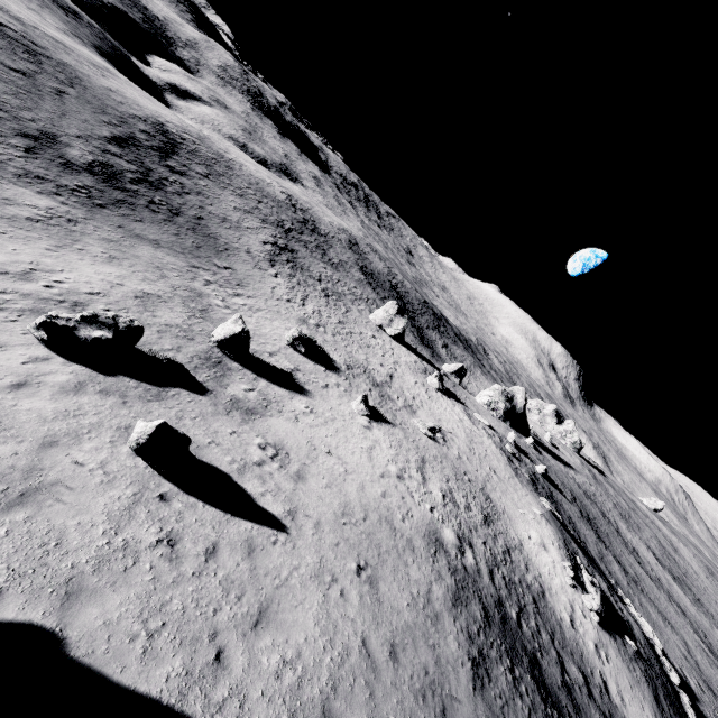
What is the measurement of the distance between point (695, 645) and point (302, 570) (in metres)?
60.0

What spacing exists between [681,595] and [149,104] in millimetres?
114205

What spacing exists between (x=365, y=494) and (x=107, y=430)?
410 inches

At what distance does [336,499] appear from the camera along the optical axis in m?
14.5

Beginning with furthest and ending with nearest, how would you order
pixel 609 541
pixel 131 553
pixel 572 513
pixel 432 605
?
1. pixel 609 541
2. pixel 572 513
3. pixel 432 605
4. pixel 131 553

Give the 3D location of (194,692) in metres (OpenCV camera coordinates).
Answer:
(-3.02, 6.13, 6.59)

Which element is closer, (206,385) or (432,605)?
(432,605)

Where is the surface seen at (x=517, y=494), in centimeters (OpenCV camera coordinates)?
(1352, 1151, 3058)

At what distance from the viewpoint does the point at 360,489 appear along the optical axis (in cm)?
1644

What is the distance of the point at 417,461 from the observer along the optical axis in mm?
24109

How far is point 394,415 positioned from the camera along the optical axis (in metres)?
29.8

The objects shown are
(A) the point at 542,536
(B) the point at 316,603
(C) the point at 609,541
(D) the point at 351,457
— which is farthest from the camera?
(C) the point at 609,541

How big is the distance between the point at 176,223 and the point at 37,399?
2955 cm

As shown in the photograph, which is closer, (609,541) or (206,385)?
(206,385)

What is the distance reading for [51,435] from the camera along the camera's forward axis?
9.46 metres

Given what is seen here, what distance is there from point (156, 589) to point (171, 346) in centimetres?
1272

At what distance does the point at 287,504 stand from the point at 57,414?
735 centimetres

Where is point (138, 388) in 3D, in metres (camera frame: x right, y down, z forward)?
(-8.23, 1.11, 13.40)

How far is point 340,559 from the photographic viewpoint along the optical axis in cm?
1174

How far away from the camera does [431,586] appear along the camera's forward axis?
13.7 m

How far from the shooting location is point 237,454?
1327cm

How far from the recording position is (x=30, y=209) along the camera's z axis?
20.9 metres

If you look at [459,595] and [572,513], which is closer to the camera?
[459,595]
